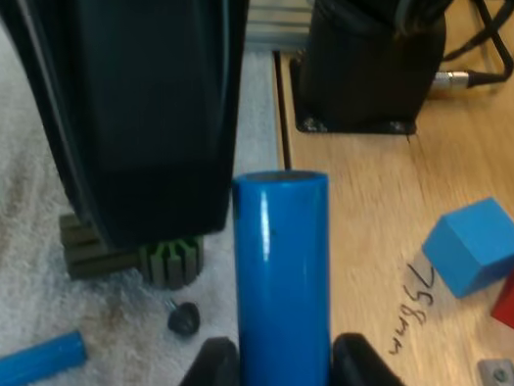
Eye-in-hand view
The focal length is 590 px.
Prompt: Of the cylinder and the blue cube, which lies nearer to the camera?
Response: The cylinder

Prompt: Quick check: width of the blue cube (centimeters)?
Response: 5.6 centimeters

